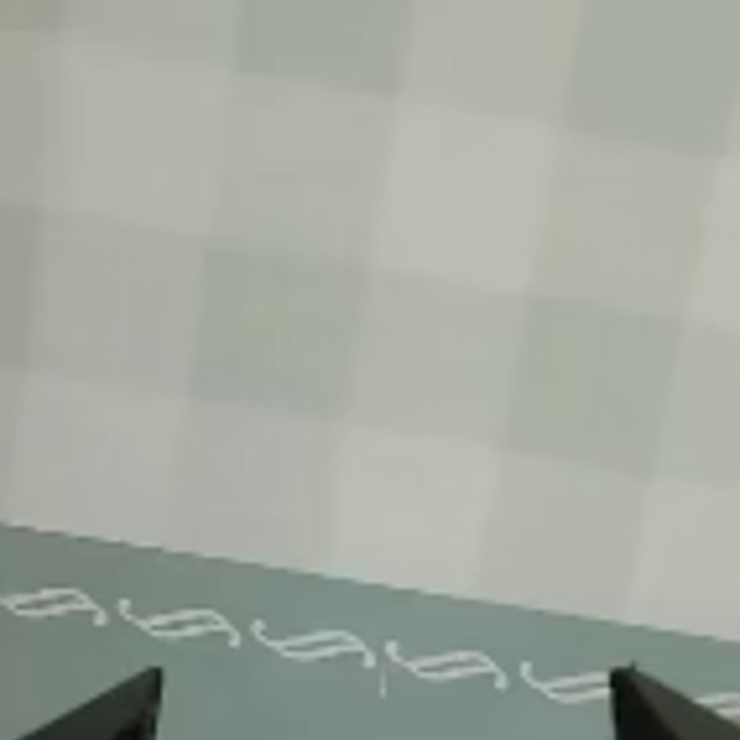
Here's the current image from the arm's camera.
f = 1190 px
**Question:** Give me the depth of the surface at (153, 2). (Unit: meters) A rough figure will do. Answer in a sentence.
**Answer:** The surface at (153, 2) lies at roughly 0.29 m from the camera.

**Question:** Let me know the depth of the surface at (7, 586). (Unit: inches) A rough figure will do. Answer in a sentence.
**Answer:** From the lens, the surface at (7, 586) is about 12 in away.

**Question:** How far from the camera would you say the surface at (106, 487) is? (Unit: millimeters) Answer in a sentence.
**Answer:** The depth of the surface at (106, 487) is 303 mm.

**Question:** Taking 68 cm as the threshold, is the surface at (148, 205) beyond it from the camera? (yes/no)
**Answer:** no

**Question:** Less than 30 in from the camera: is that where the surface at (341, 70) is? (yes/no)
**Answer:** yes

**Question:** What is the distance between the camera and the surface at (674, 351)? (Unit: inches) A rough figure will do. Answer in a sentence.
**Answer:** Looking through the camera, the surface at (674, 351) is about 12 in away.

